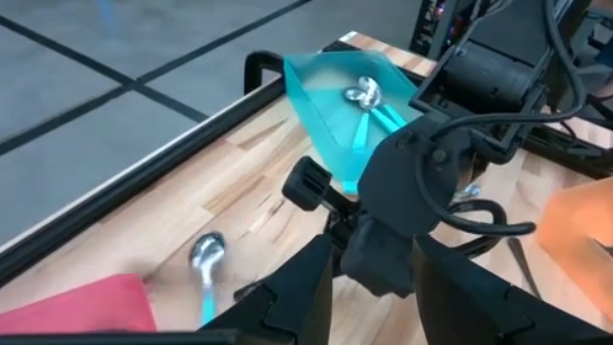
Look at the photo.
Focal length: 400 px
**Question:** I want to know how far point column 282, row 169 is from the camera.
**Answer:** Approximately 55.4 cm.

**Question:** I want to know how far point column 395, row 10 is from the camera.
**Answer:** Approximately 328.8 cm.

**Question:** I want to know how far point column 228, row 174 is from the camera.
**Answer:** Approximately 53.7 cm.

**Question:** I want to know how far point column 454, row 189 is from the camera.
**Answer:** Approximately 23.4 cm.

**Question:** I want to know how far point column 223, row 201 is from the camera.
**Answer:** Approximately 50.2 cm.

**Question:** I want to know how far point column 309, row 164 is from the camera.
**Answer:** Approximately 36.7 cm.

